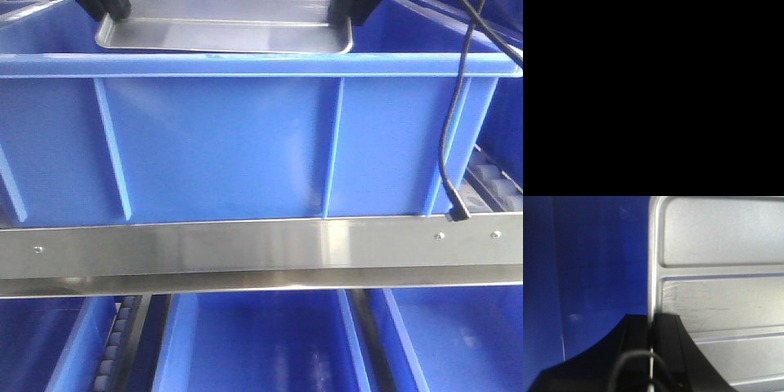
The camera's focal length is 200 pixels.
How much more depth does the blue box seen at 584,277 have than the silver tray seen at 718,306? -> approx. 12.5 cm
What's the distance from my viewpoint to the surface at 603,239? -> approx. 26.7 cm
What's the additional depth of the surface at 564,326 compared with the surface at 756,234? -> approx. 12.6 cm
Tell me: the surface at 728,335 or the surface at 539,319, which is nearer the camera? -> the surface at 728,335
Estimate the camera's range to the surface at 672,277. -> approx. 12.2 cm
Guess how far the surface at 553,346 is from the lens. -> approx. 24.2 cm
